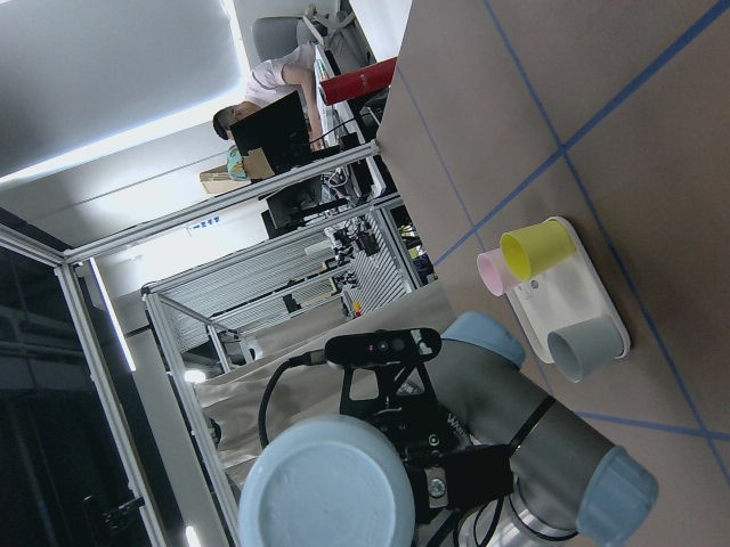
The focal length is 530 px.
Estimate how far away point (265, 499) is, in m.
0.288
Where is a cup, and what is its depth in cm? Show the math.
Location: (536, 247)
Edge pixels: (506, 261), (567, 231)
Apparent size = √((567 - 506)² + (261 - 231)²) = 68 px
Physical size ≈ 9.7 cm
Depth = focal length × physical size / apparent size = 530 × 9.7 / 68 = 75.6 cm
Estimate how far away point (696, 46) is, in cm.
45.4
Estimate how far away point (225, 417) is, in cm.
188.3
